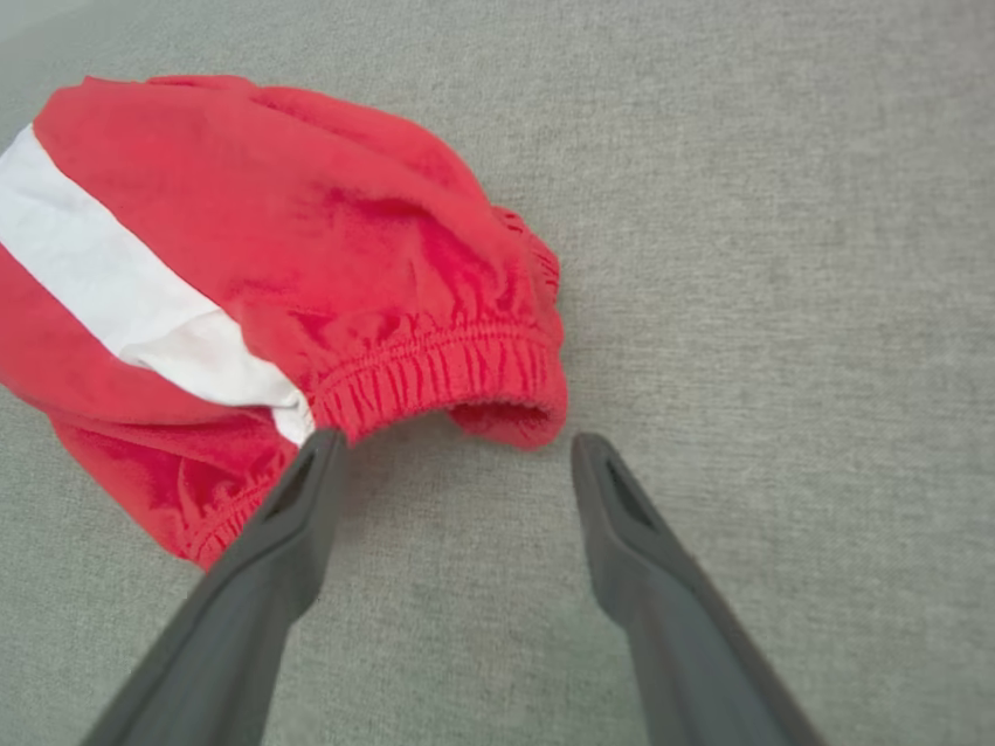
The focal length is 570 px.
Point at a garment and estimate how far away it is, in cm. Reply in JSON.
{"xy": [236, 270], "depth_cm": 16.5}
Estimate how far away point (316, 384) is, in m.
0.14
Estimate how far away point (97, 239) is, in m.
0.19
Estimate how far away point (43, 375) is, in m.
0.18
